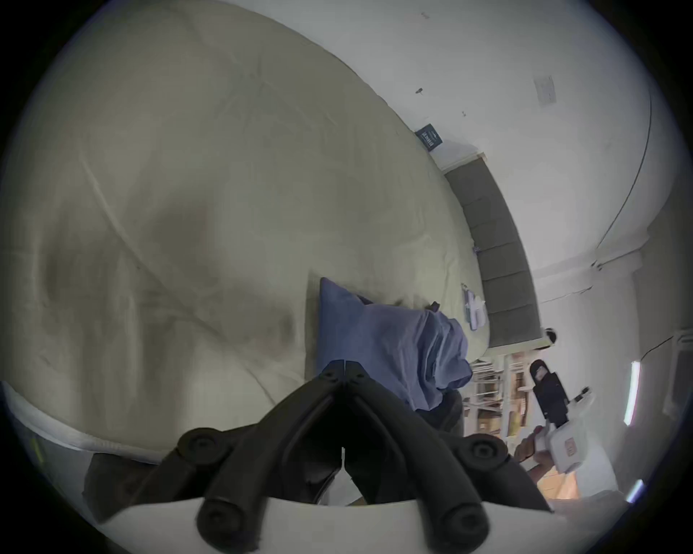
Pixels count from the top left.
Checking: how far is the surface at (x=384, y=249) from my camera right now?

approximately 295 millimeters

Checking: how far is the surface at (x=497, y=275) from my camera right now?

approximately 837 millimeters

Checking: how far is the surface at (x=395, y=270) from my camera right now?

approximately 303 millimeters

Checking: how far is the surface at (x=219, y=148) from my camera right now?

approximately 135 millimeters

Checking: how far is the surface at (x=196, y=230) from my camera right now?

approximately 117 millimeters

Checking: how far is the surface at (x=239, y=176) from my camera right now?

approximately 148 millimeters

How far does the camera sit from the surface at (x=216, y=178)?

approximately 132 millimeters

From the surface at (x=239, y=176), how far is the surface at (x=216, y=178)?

approximately 22 millimeters

